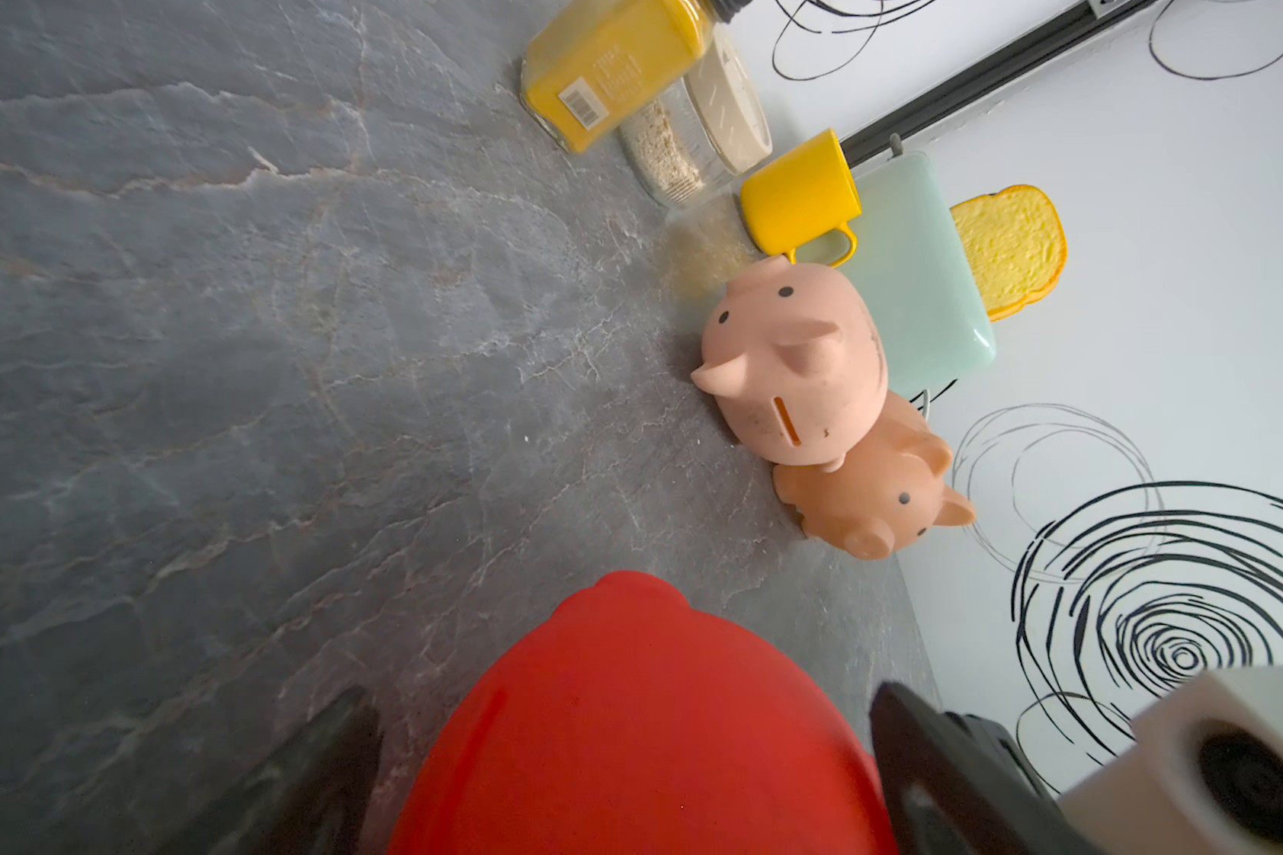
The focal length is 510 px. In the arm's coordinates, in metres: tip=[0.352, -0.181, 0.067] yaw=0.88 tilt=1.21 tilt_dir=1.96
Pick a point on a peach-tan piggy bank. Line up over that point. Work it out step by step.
Peach-tan piggy bank: pixel (877, 504)
Spot straight below the gripper: (419, 695)
Offset right in the picture ≈ 0.265 m
Offset up in the picture ≈ 0.102 m
Picture right, in the arm's axes = (cos(yaw), sin(yaw)) = (cos(0.88), sin(0.88)) = (0.637, 0.771)
Picture up, in the arm's axes = (-sin(yaw), cos(yaw)) = (-0.771, 0.637)
Move = offset right × picture right + offset up × picture up = 0.265 × (0.637, 0.771) + 0.102 × (-0.771, 0.637) = (0.090, 0.269) m
Goal = tip + move = (0.352, -0.181) + (0.090, 0.269) = (0.442, 0.088) m
Distance to move = √(0.090² + 0.269²) = 0.284 m
Lined up before the move (within 0.02 m)? 0.284 ≥ 0.02, so no
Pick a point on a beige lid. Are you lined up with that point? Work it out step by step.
Beige lid: pixel (724, 97)
Spot straight below the gripper: (419, 695)
Offset right in the picture ≈ 0.090 m
Offset up in the picture ≈ 0.279 m
Picture right, in the arm's axes = (cos(yaw), sin(yaw)) = (cos(0.88), sin(0.88)) = (0.637, 0.771)
Picture up, in the arm's axes = (-sin(yaw), cos(yaw)) = (-0.771, 0.637)
Move = offset right × picture right + offset up × picture up = 0.090 × (0.637, 0.771) + 0.279 × (-0.771, 0.637) = (-0.158, 0.247) m
Goal = tip + move = (0.352, -0.181) + (-0.158, 0.247) = (0.194, 0.066) m
Distance to move = √((-0.158)² + 0.247²) = 0.293 m
Lined up (within 0.02 m)? 0.293 ≥ 0.02, so no
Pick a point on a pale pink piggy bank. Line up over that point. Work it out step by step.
Pale pink piggy bank: pixel (795, 373)
Spot straight below the gripper: (419, 695)
Offset right in the picture ≈ 0.152 m
Offset up in the picture ≈ 0.140 m
Picture right, in the arm's axes = (cos(yaw), sin(yaw)) = (cos(0.88), sin(0.88)) = (0.637, 0.771)
Picture up, in the arm's axes = (-sin(yaw), cos(yaw)) = (-0.771, 0.637)
Move = offset right × picture right + offset up × picture up = 0.152 × (0.637, 0.771) + 0.140 × (-0.771, 0.637) = (-0.011, 0.206) m
Goal = tip + move = (0.352, -0.181) + (-0.011, 0.206) = (0.341, 0.025) m
Distance to move = √((-0.011)² + 0.206²) = 0.206 m
Lined up before the move (within 0.02 m)? 0.206 ≥ 0.02, so no
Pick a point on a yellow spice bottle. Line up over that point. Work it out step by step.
Yellow spice bottle: pixel (627, 37)
Spot straight below the gripper: (419, 695)
Offset right in the picture ≈ 0.014 m
Offset up in the picture ≈ 0.233 m
Picture right, in the arm's axes = (cos(yaw), sin(yaw)) = (cos(0.88), sin(0.88)) = (0.637, 0.771)
Picture up, in the arm's axes = (-sin(yaw), cos(yaw)) = (-0.771, 0.637)
Move = offset right × picture right + offset up × picture up = 0.014 × (0.637, 0.771) + 0.233 × (-0.771, 0.637) = (-0.171, 0.159) m
Goal = tip + move = (0.352, -0.181) + (-0.171, 0.159) = (0.181, -0.022) m
Distance to move = √((-0.171)² + 0.159²) = 0.233 m
Lined up before the move (within 0.02 m)? 0.233 ≥ 0.02, so no
